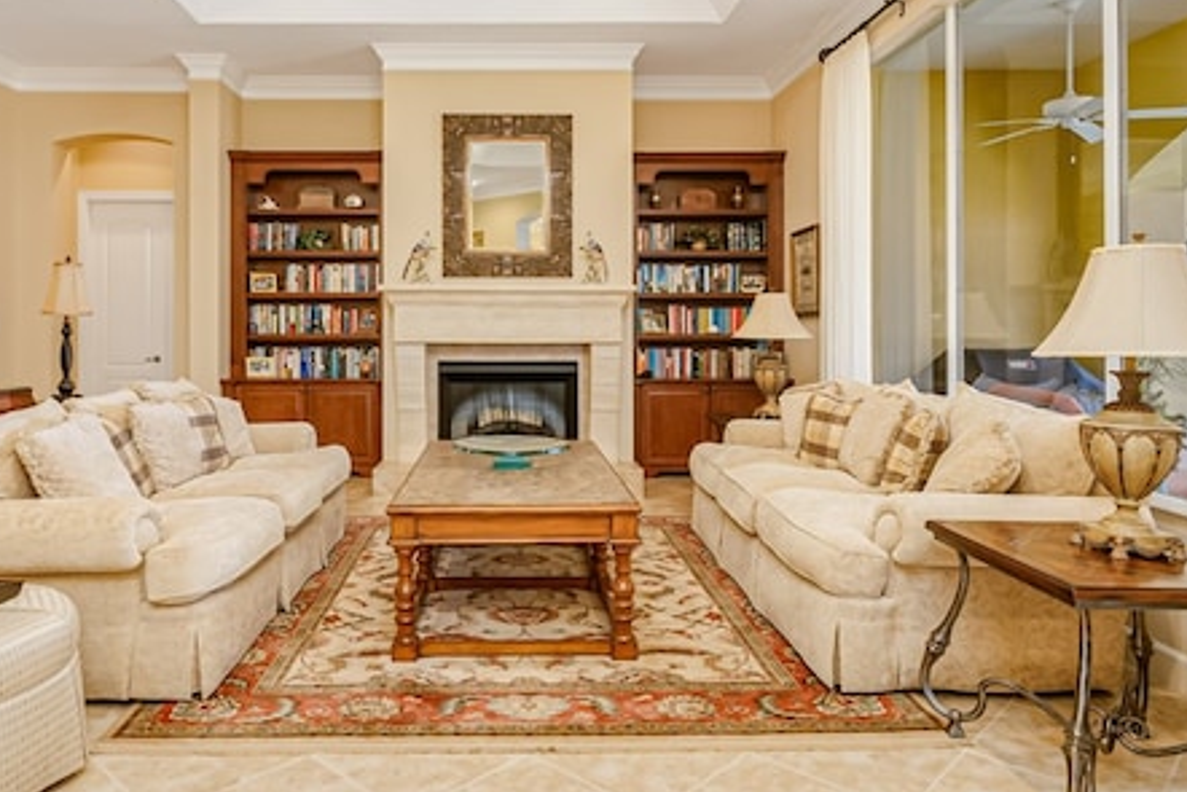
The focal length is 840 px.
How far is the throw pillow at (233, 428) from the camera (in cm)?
427.3
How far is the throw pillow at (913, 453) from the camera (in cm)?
330.7
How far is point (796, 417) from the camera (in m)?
4.561
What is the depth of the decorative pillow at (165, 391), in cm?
399.5
